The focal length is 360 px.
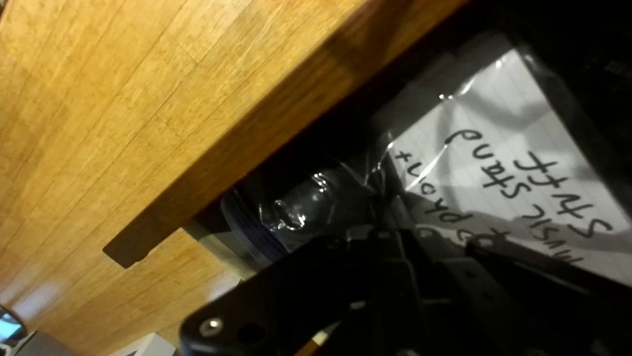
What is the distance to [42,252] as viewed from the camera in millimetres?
2015

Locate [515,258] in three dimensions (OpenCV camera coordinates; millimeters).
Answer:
(61, 24, 112)

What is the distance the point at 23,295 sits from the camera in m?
2.375

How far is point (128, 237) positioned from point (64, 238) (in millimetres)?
2128

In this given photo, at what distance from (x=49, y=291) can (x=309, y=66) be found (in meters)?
2.816

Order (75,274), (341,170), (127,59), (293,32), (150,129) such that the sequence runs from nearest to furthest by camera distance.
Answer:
(341,170)
(293,32)
(127,59)
(150,129)
(75,274)

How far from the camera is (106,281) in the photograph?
79.72 inches

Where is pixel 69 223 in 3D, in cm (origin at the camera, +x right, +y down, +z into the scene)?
(-124.2, 21.2, 180.3)

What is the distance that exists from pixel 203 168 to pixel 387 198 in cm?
8.0

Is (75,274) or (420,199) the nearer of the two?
(420,199)

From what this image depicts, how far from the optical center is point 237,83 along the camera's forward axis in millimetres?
1178

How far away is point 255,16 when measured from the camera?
3.442ft

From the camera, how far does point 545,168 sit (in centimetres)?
13.6

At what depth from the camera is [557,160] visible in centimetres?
13.3

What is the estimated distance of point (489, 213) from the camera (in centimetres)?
15.4

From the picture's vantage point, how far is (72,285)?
2135 millimetres

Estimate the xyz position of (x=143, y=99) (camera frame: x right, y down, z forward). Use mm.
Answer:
(-627, -291, 1294)

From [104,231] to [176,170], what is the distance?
0.641m

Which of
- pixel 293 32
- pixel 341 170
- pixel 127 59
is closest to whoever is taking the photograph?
pixel 341 170

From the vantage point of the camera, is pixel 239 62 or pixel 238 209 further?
pixel 239 62

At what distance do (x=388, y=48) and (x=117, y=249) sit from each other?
15.9cm

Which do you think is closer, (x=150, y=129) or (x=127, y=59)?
(x=127, y=59)

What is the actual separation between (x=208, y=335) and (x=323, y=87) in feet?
0.235
